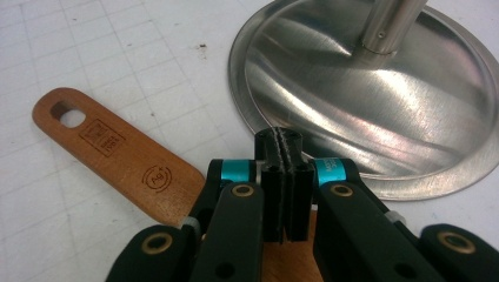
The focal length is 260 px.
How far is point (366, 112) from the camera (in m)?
0.12
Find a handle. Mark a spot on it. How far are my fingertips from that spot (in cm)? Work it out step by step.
Where the fingertips would meet: pixel (269, 160), depth ≈ 11.2 cm
Handle: pixel (160, 182), depth ≈ 10.1 cm
Ahead = object depth − fingertip depth = 10.1 − 11.2 = -1.1 cm
Right of the fingertips ≈ -4.4 cm
Down from the fingertips ≈ 0.8 cm
Distance = √(ahead² + right² + down²) = √((-1.1)² + (-4.4)² + 0.8²) = 4.6 cm
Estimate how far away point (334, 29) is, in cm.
14.7
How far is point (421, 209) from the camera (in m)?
0.10
